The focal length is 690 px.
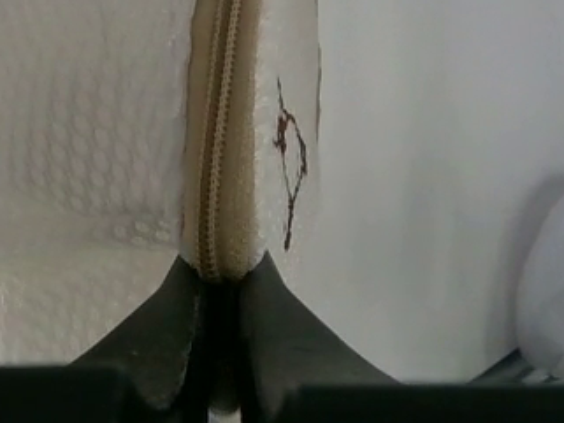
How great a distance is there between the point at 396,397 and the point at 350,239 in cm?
35.9

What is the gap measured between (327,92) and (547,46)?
0.269m

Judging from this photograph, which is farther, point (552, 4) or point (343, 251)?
point (552, 4)

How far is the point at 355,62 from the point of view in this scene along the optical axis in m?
0.376

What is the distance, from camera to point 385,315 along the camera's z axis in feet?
1.407

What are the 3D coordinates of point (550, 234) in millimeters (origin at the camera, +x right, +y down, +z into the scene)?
(202, 16, 538)

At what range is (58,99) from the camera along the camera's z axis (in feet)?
0.456

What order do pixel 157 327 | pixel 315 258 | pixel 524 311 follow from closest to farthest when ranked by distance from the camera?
1. pixel 157 327
2. pixel 315 258
3. pixel 524 311

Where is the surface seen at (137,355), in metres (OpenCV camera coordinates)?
(-0.018, 0.017, 0.084)

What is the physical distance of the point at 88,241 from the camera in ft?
0.482

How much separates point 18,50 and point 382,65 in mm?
280

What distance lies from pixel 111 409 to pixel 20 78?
12.1 centimetres

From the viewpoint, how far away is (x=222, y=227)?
0.375 ft

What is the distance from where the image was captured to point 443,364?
1.609ft

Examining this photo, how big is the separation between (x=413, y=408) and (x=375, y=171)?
37.1 cm

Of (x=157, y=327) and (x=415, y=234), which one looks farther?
(x=415, y=234)

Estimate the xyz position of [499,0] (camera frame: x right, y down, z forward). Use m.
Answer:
(0.152, -0.148, 0.483)

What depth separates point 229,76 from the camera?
110mm

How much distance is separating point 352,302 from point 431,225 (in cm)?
8.7

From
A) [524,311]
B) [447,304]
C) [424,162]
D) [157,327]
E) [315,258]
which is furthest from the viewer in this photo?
[524,311]

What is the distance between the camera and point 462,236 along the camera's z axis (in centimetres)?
48.7

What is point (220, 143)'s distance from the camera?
0.365 feet

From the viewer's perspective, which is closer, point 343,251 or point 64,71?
point 64,71
